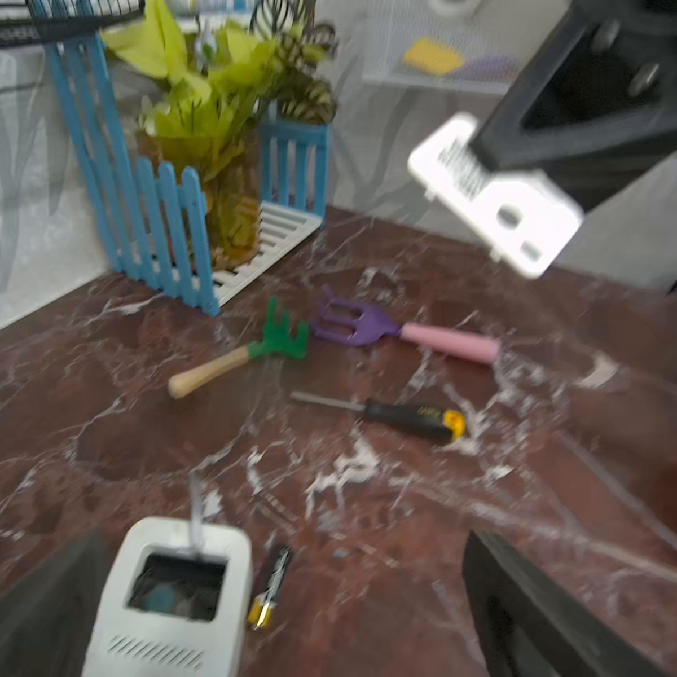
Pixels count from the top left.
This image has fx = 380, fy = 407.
Suppose the frame were flipped horizontally; would the black-and-yellow screwdriver @ x=404, y=413 then be rightward of the alarm @ x=170, y=591?
Answer:
No
Hooking the flat white cover plate @ x=499, y=199 and towing it leftward across the picture would take it which way, toward the centre or away from the centre?
Answer:
Toward the centre
Camera's view: is leftward or rightward the way to push the green rake @ x=285, y=338 so it ends up touching the pink handle @ x=452, y=342?
Answer:
Rightward
If the image were flipped top-to-bottom, would the battery @ x=271, y=585 lie to the right or left of the pink handle @ x=452, y=342?
Answer:
Left
In the camera's image, would moving the green rake @ x=285, y=338 straight to the left head it toward the black-and-yellow screwdriver @ x=404, y=413?
Answer:
No
